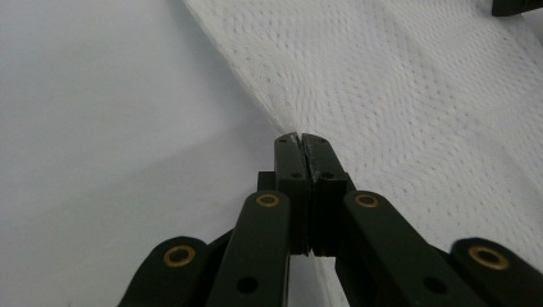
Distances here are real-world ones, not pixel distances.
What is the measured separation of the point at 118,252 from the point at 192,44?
0.102 meters

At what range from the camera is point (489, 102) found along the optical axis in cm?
19.7

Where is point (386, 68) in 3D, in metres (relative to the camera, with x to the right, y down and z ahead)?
(0.073, -0.055, 0.178)

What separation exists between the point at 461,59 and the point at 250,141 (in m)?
0.182

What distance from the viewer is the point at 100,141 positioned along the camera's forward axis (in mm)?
113

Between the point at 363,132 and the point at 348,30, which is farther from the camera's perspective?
the point at 348,30

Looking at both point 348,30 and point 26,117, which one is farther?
point 348,30

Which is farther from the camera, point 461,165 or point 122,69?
point 461,165

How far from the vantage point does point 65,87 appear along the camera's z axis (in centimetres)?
11.7

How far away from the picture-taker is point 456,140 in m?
0.176

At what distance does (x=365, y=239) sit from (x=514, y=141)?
196 millimetres

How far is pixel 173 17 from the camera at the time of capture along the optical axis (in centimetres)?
14.4

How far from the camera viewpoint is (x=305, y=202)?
8.1cm

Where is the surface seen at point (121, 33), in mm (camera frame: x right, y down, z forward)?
(-72, -58, 132)

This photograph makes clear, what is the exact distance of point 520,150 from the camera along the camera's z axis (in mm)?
188

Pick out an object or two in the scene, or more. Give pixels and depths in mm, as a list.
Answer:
- bag (396, 82): 176 mm

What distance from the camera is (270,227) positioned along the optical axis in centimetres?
6.4

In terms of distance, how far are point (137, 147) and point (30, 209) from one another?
0.042m
